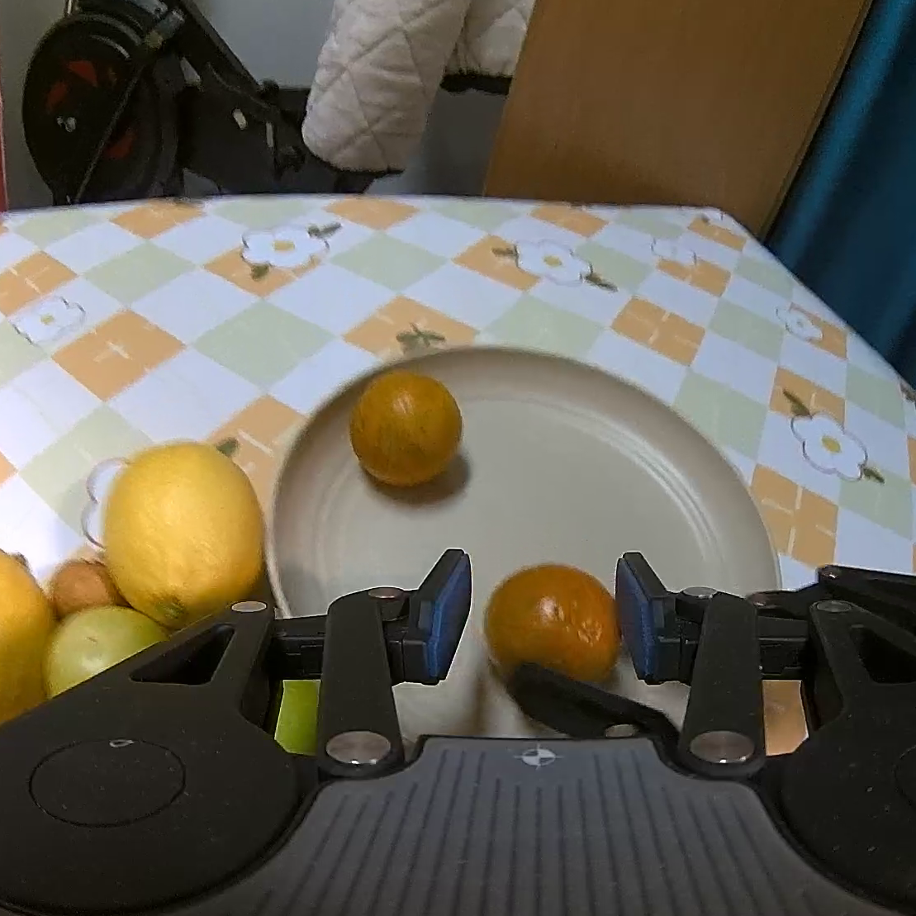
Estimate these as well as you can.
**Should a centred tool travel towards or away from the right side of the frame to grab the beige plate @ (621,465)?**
Towards

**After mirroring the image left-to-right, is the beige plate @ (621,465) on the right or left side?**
Left

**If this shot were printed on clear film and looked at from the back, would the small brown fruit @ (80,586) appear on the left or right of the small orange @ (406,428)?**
Right

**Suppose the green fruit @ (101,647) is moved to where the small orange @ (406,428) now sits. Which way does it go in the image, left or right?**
Right

